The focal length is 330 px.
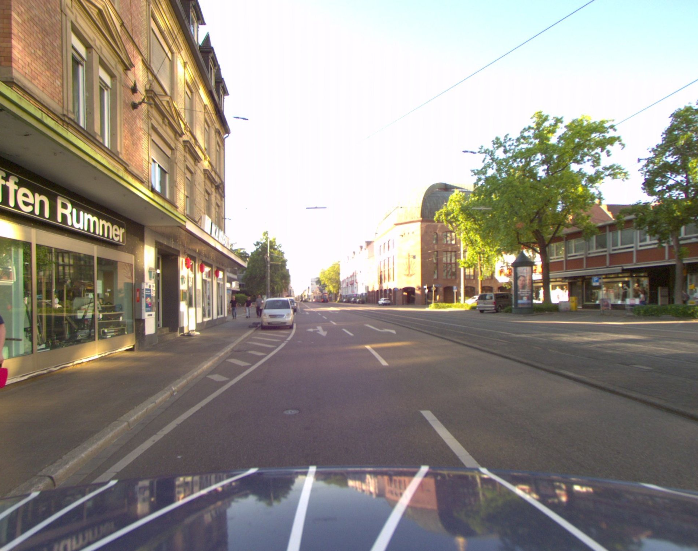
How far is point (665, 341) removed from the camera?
1189 centimetres

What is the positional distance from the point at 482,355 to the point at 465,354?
51cm

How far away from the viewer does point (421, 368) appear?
24.6 feet

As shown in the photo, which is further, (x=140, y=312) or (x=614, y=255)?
(x=614, y=255)

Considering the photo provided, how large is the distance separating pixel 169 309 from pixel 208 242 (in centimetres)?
302

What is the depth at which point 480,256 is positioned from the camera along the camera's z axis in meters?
44.7

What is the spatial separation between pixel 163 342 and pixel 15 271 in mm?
6110

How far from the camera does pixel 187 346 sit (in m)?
10.4

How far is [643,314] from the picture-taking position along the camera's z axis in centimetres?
2358

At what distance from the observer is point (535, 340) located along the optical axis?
11.7 meters

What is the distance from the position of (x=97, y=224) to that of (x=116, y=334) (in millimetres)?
3131

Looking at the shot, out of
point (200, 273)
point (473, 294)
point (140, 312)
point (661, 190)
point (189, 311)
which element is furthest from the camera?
point (473, 294)

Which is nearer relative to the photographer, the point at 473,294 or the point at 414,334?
the point at 414,334

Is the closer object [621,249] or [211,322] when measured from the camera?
[211,322]

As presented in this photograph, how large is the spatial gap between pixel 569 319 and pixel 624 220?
8.62 meters

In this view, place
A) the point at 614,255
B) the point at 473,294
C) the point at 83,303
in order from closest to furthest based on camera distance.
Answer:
1. the point at 83,303
2. the point at 614,255
3. the point at 473,294

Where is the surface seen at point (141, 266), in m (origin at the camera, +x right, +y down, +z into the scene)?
(-6.15, -0.26, 9.19)

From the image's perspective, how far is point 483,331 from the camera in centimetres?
1455

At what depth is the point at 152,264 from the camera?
10.0 metres

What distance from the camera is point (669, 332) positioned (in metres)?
15.9

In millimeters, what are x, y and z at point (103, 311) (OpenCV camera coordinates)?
(-6529, 943, 8074)

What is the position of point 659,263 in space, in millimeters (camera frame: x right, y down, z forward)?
(23995, -810, 29058)

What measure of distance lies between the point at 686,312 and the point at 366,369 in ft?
79.5
